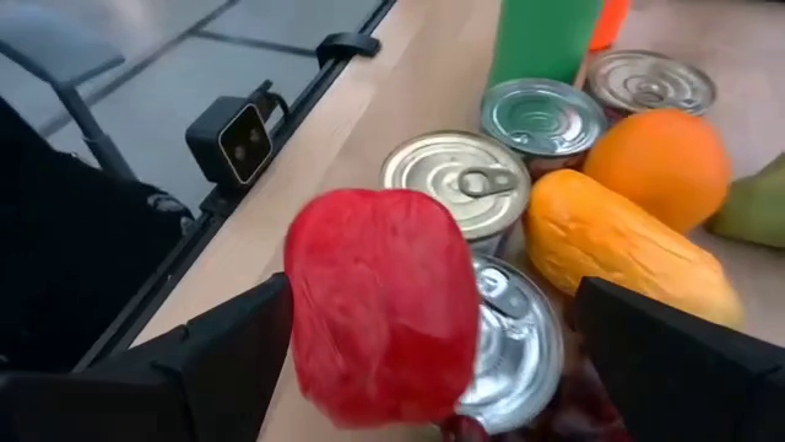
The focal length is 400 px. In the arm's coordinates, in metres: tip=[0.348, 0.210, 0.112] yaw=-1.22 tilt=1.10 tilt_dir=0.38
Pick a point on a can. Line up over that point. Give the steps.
Can: at (515, 350)
Spot straight below the gripper: (432, 310)
Gap right in the image ≈ 0.039 m
Gap up in the image ≈ 0.017 m (measured in the arm's xy plane; from this camera angle, the point appears below the landing spot)
Image right, in the arm's axes = (cos(yaw), sin(yaw)) = (cos(-1.22), sin(-1.22)) = (0.344, -0.939)
Image up, in the arm's axes = (-sin(yaw), cos(yaw)) = (0.939, 0.344)
Move = gap right × image right + gap up × image up = 0.039 × (0.344, -0.939) + 0.017 × (0.939, 0.344) = (0.029, -0.031) m
New position = tip + move = (0.348, 0.210) + (0.029, -0.031) = (0.377, 0.179) m
Distance to move = √(0.029² + (-0.031)²) = 0.042 m
Lined up to begin with (within 0.02 m)? 0.042 ≥ 0.02, so no
